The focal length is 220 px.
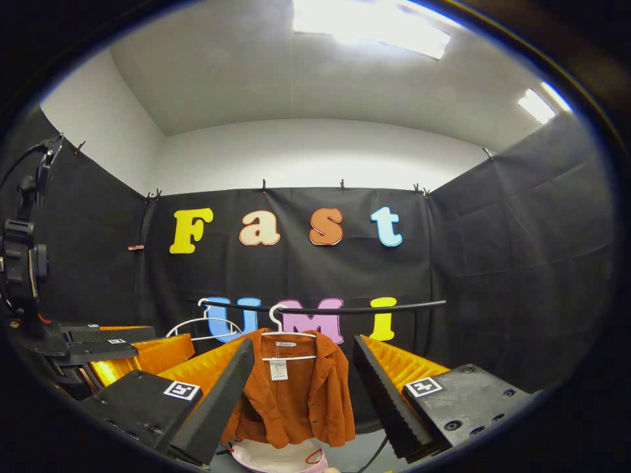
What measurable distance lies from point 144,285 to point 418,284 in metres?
1.589

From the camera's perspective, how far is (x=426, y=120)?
2055 millimetres

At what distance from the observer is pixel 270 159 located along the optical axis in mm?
1756

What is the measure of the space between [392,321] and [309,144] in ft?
6.087

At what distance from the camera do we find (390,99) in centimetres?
177.8

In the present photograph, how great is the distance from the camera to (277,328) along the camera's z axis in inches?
37.20

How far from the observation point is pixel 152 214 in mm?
1015

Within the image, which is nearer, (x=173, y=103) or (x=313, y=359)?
(x=313, y=359)

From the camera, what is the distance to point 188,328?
0.854m

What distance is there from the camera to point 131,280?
810 mm

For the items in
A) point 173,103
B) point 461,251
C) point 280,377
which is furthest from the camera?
point 173,103

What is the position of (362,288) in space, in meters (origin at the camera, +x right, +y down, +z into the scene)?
(0.252, 0.311, 1.058)

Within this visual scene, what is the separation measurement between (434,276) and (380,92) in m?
2.129

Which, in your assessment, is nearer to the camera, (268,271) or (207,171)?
(268,271)

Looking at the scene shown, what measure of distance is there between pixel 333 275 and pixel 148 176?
200.8cm

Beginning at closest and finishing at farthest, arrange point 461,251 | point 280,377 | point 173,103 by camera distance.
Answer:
point 280,377, point 461,251, point 173,103

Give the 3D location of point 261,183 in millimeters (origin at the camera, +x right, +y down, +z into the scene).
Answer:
(-336, -380, 1248)

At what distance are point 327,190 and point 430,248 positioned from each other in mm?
778

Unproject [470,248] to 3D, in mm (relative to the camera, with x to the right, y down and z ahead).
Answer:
(864, 68, 921)

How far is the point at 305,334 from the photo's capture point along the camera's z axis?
53.6 centimetres

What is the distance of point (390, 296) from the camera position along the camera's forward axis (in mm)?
1052

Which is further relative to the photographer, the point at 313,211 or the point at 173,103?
the point at 173,103

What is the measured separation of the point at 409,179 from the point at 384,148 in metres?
0.498
